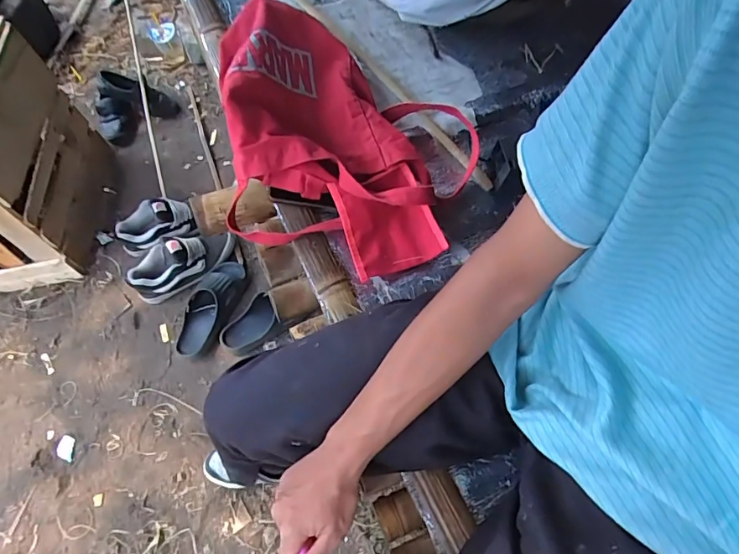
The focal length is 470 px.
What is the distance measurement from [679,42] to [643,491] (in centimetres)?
31.8

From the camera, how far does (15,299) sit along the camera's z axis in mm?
1204

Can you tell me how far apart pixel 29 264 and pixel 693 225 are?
4.548 ft

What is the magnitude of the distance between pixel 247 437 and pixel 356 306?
199mm

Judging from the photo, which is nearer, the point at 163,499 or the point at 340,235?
the point at 340,235

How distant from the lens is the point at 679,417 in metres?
0.367

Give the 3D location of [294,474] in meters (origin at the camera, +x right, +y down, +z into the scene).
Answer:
(-0.077, 0.200, 0.473)

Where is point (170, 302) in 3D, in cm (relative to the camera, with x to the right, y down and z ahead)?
(-50.3, 6.3, 116.9)

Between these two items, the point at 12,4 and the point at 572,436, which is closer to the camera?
the point at 572,436

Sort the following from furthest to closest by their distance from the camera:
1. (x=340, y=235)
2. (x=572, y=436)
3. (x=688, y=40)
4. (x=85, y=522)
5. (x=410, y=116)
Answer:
(x=85, y=522), (x=410, y=116), (x=340, y=235), (x=572, y=436), (x=688, y=40)

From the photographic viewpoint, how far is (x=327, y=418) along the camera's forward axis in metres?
0.479

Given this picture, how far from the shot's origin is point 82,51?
1.666m

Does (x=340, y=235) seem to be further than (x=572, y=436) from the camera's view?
Yes

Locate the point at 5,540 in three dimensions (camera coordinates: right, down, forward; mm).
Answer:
(-743, 536, 940)

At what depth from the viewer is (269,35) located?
65.1cm

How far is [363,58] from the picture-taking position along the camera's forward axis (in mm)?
768

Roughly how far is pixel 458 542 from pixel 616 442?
8.31 inches

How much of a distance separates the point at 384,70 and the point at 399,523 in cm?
65.6

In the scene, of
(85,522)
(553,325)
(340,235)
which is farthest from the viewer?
(85,522)

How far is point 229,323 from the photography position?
1089 millimetres

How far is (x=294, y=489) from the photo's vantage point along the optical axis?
459mm

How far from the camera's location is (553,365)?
444 mm

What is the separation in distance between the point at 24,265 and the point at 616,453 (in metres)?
1.347
